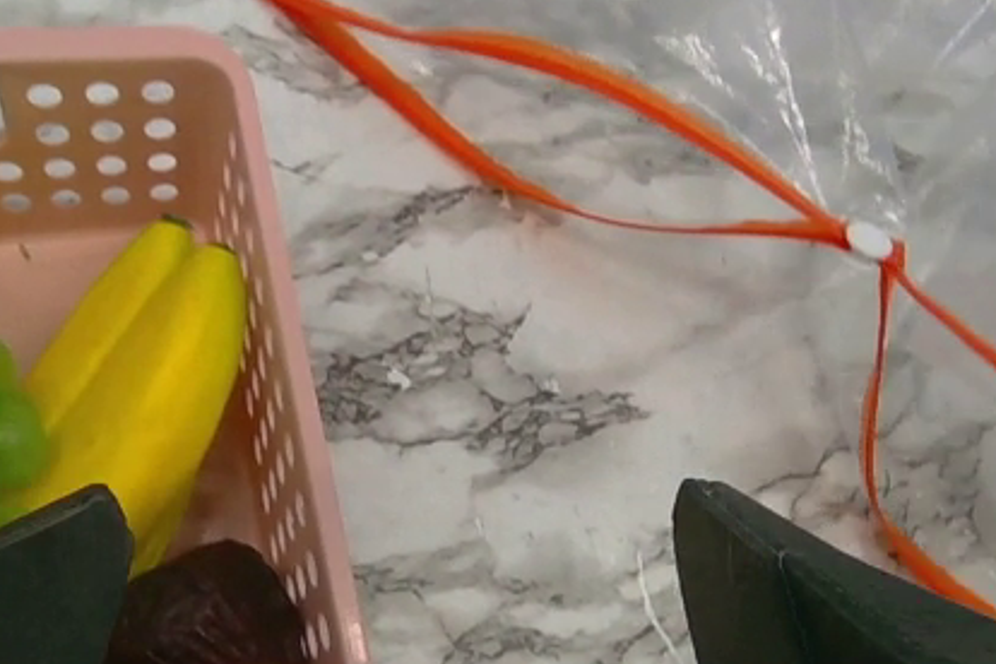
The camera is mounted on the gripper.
Starting from the centre of the picture, which direction leads away from the orange zip strip, right or left?
Options: right | left
Answer: right
With pixel x increasing to the right, is the image centre's x minus the pink slotted basket @ column 128, row 121's x-coordinate negative or positive?
Options: positive | negative
Answer: positive
